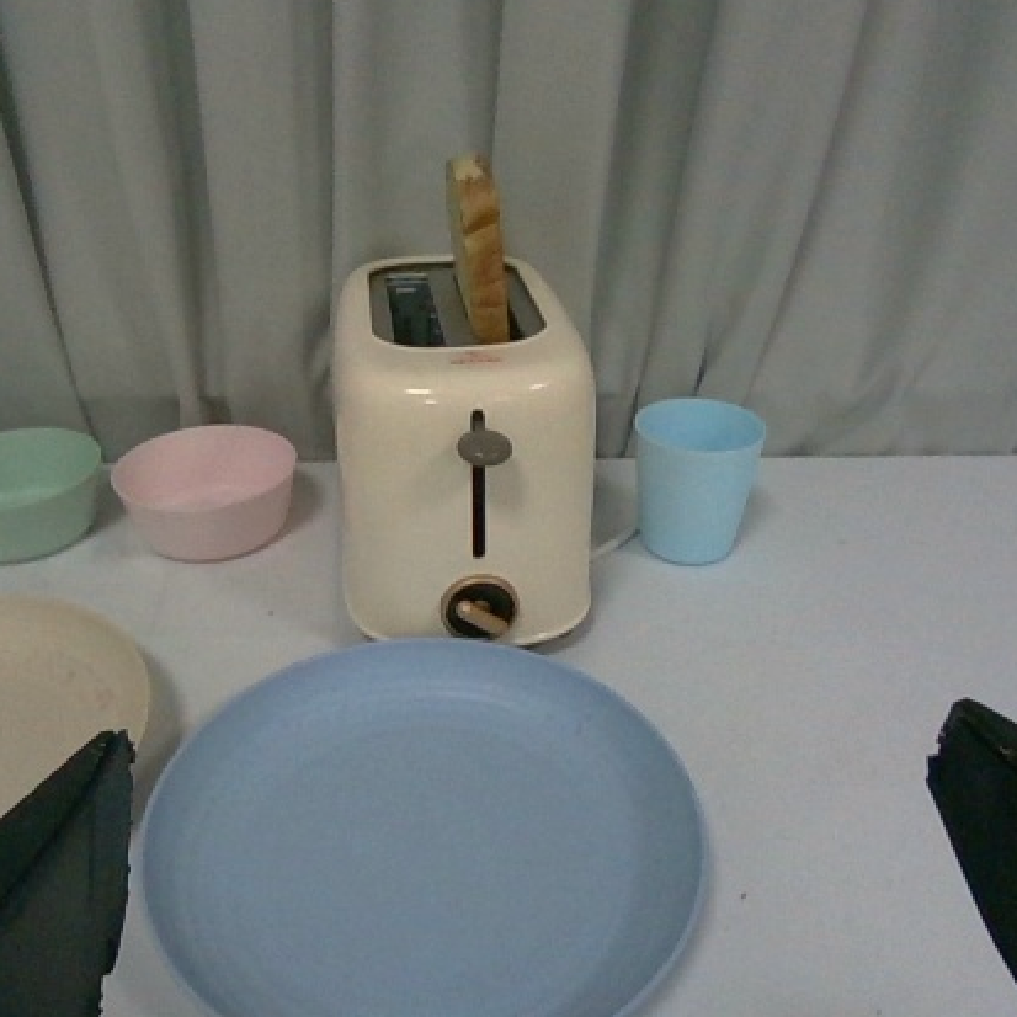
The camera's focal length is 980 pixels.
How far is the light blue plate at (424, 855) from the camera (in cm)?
38.2
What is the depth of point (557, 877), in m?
0.39
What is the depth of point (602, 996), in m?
0.34
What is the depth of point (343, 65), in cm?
55.6
